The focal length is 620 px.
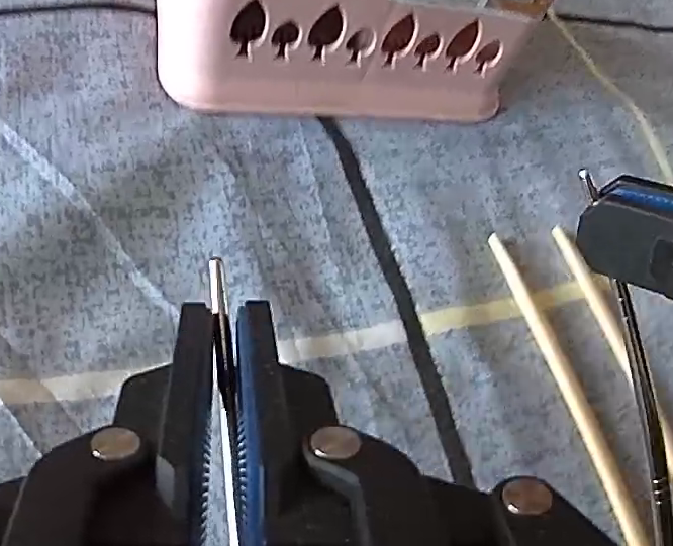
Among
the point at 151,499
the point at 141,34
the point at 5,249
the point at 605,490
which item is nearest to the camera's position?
the point at 151,499

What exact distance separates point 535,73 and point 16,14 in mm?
240

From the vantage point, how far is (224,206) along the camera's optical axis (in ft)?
0.64

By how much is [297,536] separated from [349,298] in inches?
4.92

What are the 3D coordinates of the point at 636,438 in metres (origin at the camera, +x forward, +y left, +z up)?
(0.202, -0.110, -0.063)

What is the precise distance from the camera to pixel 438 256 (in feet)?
0.69

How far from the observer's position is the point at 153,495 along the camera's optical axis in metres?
0.08

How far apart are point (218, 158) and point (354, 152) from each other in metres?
0.05

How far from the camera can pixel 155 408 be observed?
9.2 centimetres

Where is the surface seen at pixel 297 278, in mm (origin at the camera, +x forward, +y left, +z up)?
(194, 12, -2)

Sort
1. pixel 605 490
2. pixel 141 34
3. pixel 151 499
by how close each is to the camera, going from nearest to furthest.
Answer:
pixel 151 499, pixel 605 490, pixel 141 34

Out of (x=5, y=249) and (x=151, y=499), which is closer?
(x=151, y=499)

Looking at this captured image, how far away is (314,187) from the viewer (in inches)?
8.34

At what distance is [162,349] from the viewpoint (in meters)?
0.17

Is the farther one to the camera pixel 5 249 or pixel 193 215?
pixel 193 215

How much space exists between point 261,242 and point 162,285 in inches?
1.36

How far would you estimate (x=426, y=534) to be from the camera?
7.0 centimetres

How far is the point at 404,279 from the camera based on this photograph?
205mm

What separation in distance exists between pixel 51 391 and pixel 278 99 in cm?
13.2

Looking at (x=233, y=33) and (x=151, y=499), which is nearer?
(x=151, y=499)

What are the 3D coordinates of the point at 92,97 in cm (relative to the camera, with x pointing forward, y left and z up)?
(20.2, 8.6, 6.1)

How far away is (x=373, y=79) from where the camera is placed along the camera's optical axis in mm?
230

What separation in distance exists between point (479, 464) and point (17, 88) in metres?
0.20
